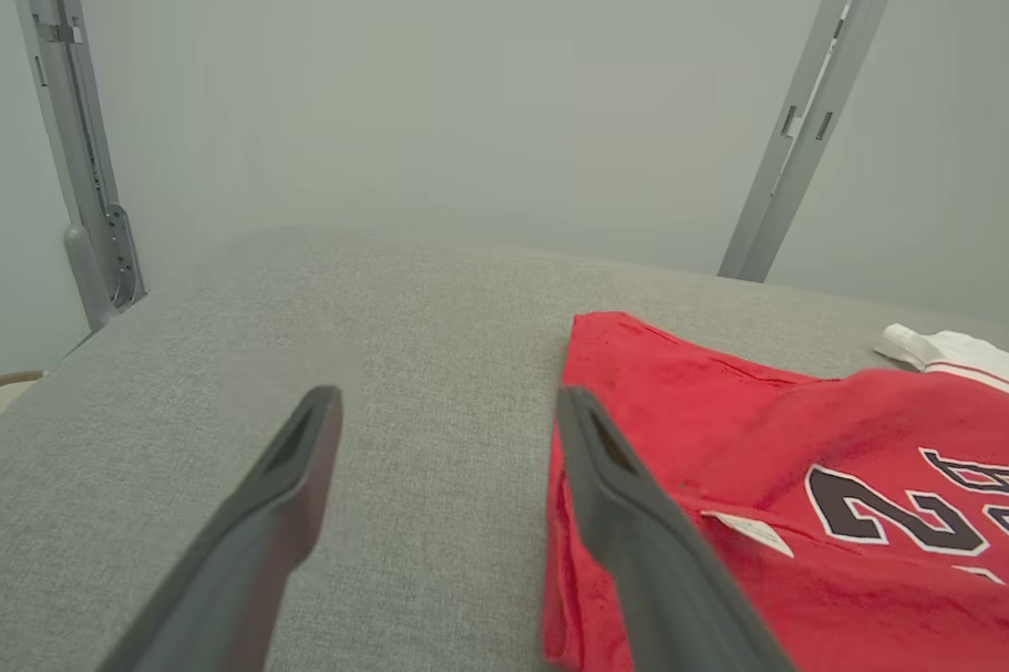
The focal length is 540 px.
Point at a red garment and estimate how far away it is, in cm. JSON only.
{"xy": [932, 630], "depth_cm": 20.7}
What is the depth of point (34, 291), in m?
0.70
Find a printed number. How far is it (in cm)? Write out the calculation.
Location: (853, 508)
Edge pixels: (809, 496), (985, 540)
Apparent span = √((985 − 809)² + (540 − 496)²) = 181 px
Real span ≈ 8.4 cm
Depth = focal length × real span / apparent span = 540 × 8.4 / 181 = 25.1 cm
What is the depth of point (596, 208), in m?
0.78
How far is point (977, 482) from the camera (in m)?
0.28
